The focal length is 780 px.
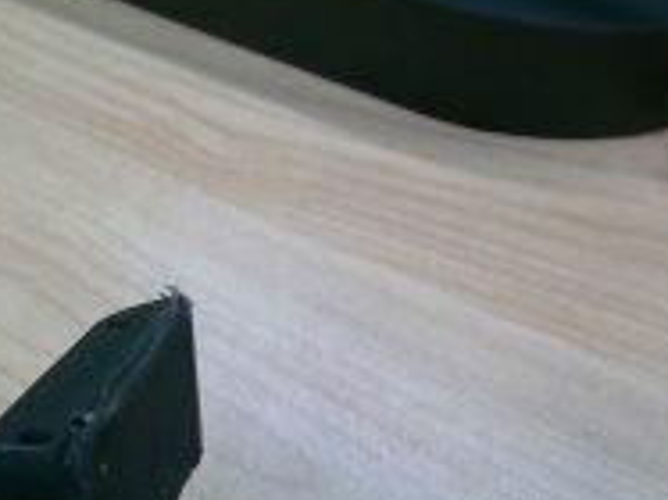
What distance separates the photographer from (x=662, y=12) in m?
0.22

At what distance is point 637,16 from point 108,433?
0.647 ft

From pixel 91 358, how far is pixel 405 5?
0.386ft

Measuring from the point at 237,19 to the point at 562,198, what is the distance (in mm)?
92

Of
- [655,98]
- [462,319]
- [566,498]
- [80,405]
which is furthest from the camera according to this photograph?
[655,98]

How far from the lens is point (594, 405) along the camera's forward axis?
0.14 m

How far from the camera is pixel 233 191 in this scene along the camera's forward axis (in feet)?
0.56

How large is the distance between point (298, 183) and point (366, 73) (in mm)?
36

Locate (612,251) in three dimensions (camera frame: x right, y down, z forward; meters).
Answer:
(0.059, 0.000, 0.161)

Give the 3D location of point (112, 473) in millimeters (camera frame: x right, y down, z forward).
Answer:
(-21, 21, 73)

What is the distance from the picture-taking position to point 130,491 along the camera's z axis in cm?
7.7

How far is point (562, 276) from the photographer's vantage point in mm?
156

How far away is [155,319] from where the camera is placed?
3.62 inches

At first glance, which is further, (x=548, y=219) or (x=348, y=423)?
(x=548, y=219)

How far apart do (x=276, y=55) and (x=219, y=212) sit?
5.4cm

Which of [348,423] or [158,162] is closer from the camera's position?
[348,423]

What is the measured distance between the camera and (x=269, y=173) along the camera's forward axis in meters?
0.17

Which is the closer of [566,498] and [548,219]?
[566,498]

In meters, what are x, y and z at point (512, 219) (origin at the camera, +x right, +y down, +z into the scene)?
(0.039, -0.006, 0.167)

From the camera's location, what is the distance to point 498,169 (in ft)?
0.58

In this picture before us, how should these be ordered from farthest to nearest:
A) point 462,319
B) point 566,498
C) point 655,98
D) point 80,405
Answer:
point 655,98 → point 462,319 → point 566,498 → point 80,405

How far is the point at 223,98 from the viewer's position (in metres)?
0.19

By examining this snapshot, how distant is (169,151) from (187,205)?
18 mm
